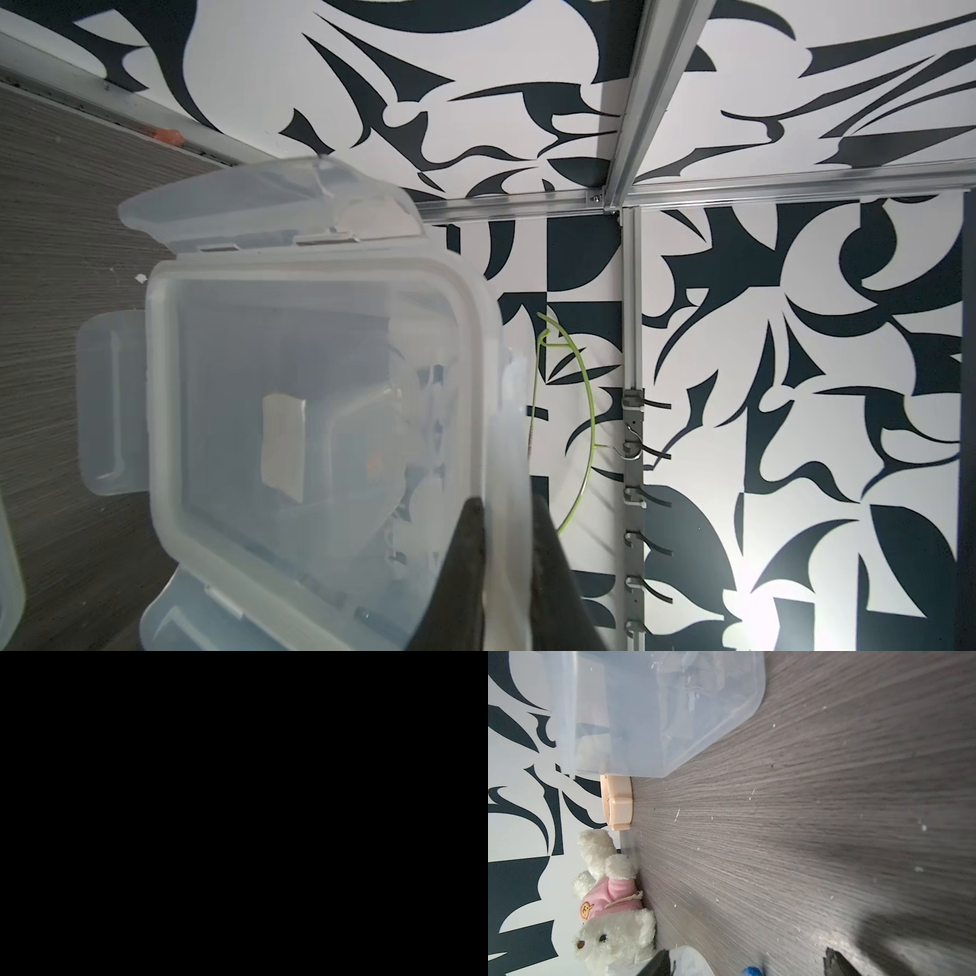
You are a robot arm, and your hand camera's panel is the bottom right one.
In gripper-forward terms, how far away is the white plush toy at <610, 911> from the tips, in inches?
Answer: Approximately 9.1 in
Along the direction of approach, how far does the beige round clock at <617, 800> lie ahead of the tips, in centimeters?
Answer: Approximately 33.8 cm
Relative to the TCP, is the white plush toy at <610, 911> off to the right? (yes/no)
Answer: No
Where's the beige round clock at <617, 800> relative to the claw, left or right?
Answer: Left
